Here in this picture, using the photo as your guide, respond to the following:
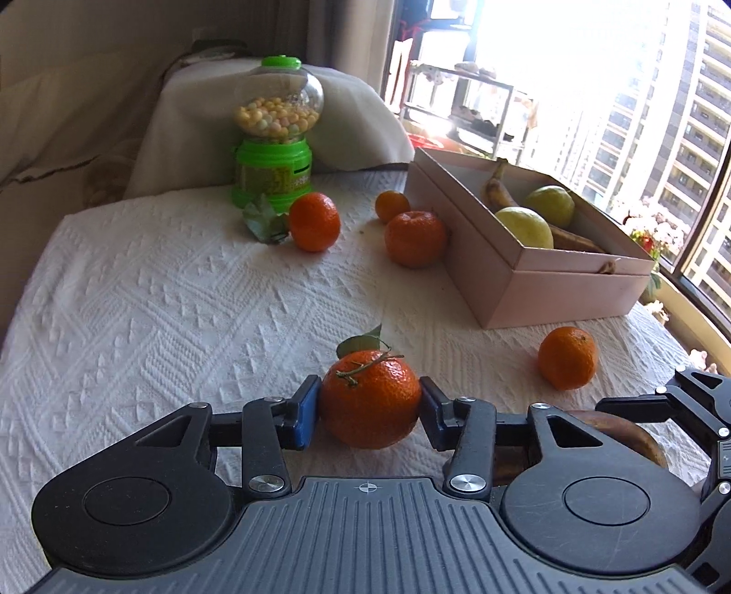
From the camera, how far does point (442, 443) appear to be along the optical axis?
0.098 meters

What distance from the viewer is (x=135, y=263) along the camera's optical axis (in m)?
0.221

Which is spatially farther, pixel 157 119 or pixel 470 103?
pixel 470 103

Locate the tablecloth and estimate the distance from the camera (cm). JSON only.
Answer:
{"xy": [160, 283], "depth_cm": 21.0}

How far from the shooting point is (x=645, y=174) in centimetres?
141.1

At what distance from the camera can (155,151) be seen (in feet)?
0.905

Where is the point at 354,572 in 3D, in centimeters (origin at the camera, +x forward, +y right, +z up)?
(4.0, -0.2, -4.1)

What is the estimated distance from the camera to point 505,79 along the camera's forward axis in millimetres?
1625

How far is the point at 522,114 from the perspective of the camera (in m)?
1.712

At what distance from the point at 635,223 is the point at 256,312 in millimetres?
1725

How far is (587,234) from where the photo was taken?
32.3 centimetres

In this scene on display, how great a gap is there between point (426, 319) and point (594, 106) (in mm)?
2308

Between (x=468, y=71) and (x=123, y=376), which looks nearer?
(x=123, y=376)

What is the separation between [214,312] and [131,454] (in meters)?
0.148

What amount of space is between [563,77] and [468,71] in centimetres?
68.6

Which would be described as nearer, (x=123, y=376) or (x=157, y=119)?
(x=123, y=376)

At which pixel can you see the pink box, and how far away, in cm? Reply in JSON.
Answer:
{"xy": [539, 283], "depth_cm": 20.7}

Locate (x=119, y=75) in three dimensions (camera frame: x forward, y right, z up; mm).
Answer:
(536, -607, 561)

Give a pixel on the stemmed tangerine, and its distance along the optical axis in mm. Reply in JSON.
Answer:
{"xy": [370, 400], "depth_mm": 117}

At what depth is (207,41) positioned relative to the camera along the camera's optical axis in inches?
24.64
